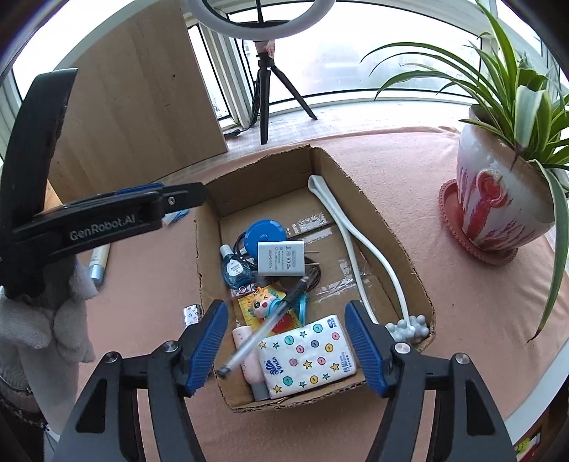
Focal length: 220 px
Q1. Hey, could you tell me where the blue round tape measure sits relative to the gripper camera? Give me x, y, z in cm, with the axes defined as x right, y down, z forward.
A1. (-2.2, -2.0, 23.9)

Q2. Estimate where the charger is relative to the camera in 3D, returning x, y, z in cm with axes x right, y down, z forward.
A2. (-0.4, 0.8, 20.5)

